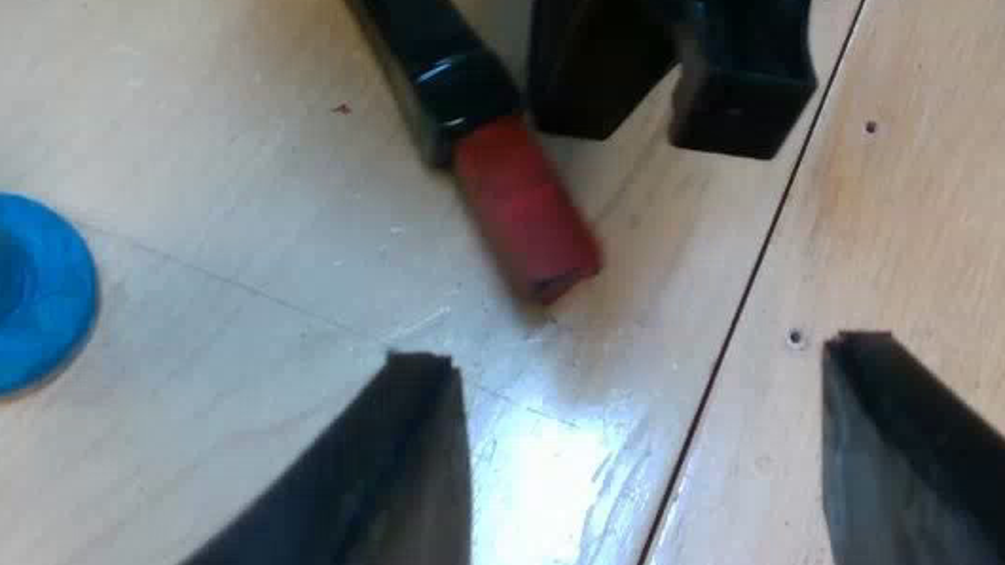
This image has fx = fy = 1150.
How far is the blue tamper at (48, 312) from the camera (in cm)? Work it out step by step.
Physical span ≈ 4.2 cm
Edges: (48, 207), (48, 378)
Span in pixels = 378 − 207 = 171 px
Depth = focal length × physical span / span in pixels = 1150 × 4.2 / 171 = 28.2 cm
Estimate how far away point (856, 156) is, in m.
0.34
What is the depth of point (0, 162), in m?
0.30
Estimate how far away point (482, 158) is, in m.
0.30
